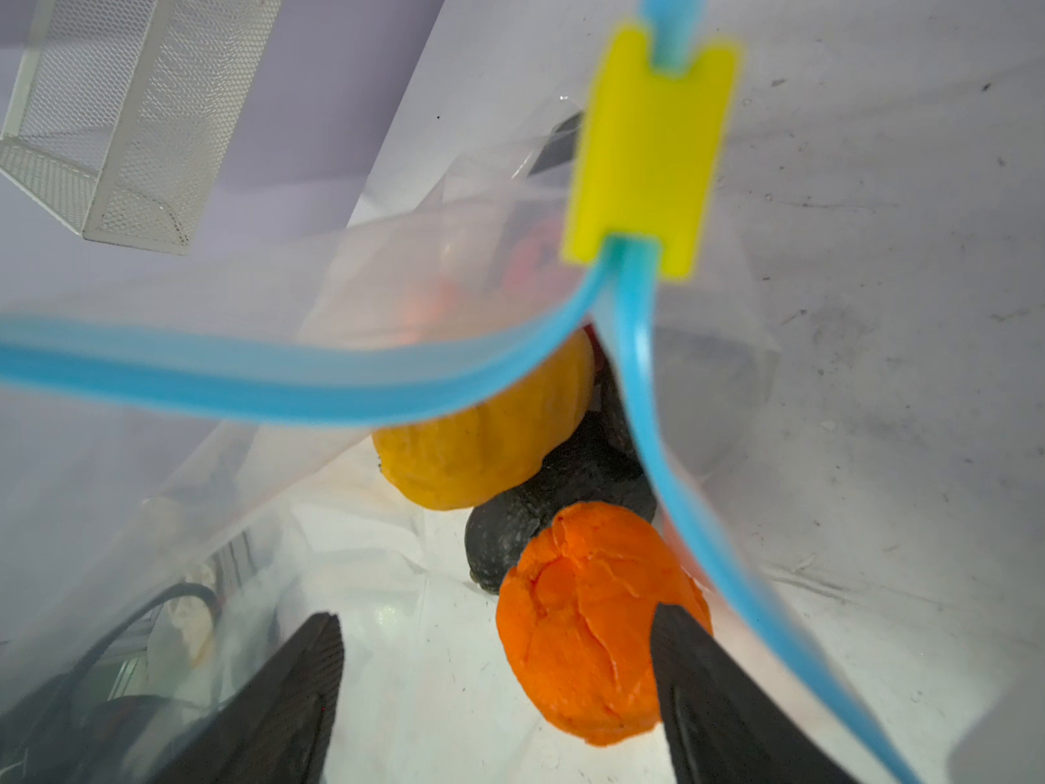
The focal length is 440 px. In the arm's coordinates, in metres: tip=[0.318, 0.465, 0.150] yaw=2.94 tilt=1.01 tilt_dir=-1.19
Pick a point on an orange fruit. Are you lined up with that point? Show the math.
Orange fruit: at (585, 624)
Where the gripper would land if lowered straight down: (583, 607)
Error right in the image: about 0.001 m
Error up in the image: about -0.004 m
Image right, in the arm's axes = (cos(yaw), sin(yaw)) = (cos(2.94), sin(2.94)) = (-0.980, 0.200)
Image up, in the arm's axes = (-sin(yaw), cos(yaw)) = (-0.200, -0.980)
Move = error right * image right + error up * image up = 0.001 * (-0.980, 0.200) + (-0.004) * (-0.200, -0.980) = (0.000, 0.004) m
Goal = tip + move = (0.318, 0.465) + (0.000, 0.004) = (0.318, 0.469) m
Distance to move = sqrt(0.000^2 + 0.004^2) = 0.004 m
Lined up (within 0.02 m)? 0.004 < 0.02, so yes
